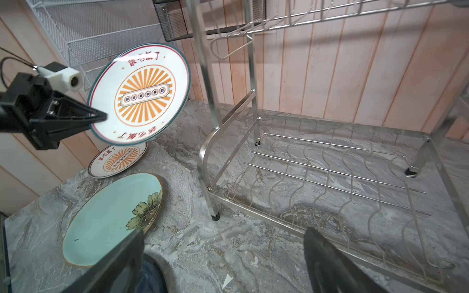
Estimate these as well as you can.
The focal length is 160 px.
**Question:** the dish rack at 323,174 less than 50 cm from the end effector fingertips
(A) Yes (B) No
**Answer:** A

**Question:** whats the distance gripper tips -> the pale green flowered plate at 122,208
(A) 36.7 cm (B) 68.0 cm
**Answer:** A

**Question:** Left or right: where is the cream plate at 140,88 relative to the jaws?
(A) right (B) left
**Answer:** B

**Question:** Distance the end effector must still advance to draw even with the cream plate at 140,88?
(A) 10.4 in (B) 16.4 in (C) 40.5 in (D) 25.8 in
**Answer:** A

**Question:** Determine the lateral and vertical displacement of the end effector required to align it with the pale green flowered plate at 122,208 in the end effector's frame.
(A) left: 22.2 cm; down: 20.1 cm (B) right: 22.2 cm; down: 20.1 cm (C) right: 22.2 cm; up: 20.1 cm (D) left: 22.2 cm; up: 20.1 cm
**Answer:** A

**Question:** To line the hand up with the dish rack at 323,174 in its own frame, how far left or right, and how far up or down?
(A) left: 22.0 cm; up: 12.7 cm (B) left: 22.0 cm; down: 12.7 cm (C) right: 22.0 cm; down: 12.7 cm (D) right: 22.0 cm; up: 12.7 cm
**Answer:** C

